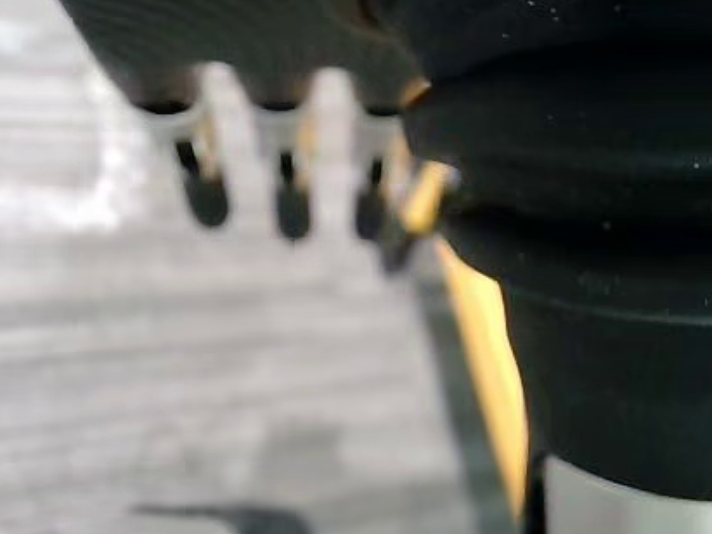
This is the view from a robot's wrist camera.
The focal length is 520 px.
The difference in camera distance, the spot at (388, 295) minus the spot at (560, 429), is 58 centimeters.
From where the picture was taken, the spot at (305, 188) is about 18 centimeters away.
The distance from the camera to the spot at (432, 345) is 62 centimeters.
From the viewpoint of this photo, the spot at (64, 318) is 51 centimeters away.
